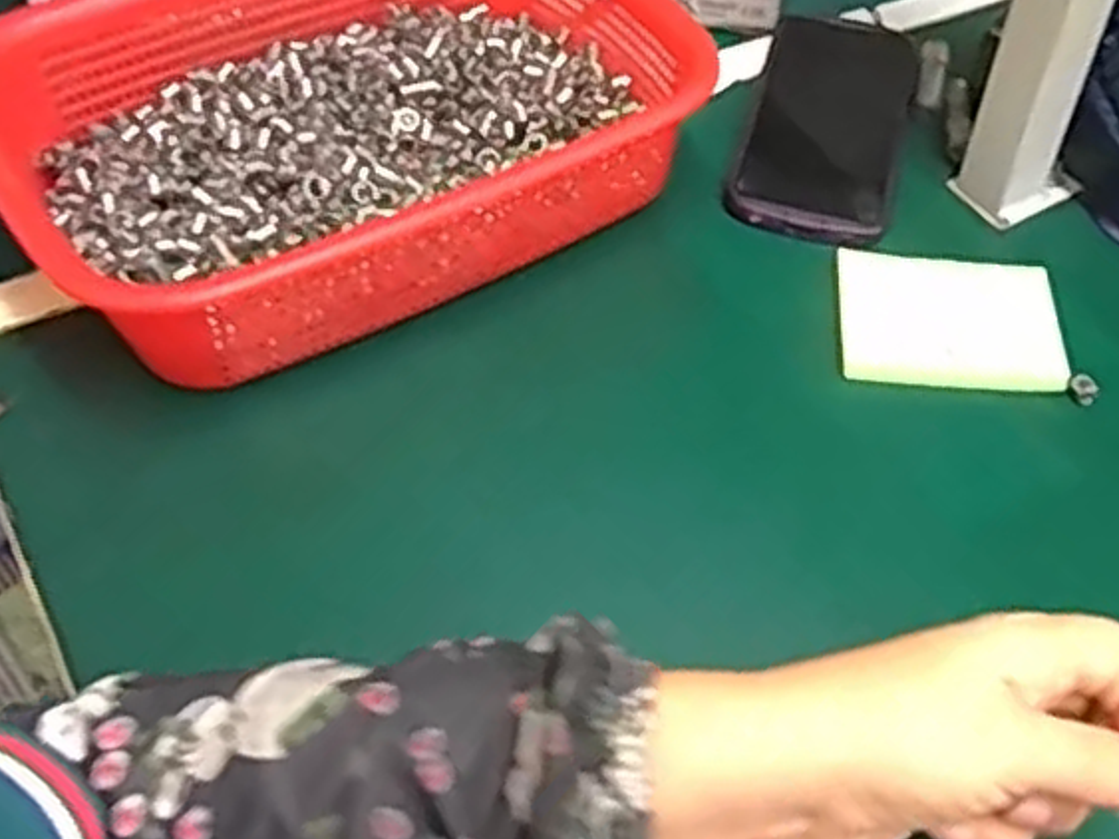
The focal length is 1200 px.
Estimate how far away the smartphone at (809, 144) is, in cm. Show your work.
Edge pixels: (844, 19), (799, 237)
Actual size across the view: about 11.3 cm
Apparent size = sqrt((844 - 799)^2 + (237 - 19)^2) = 223 px
Depth = focal length * actual size / apparent size = 1200 * 11.3 / 223 = 60.8 cm
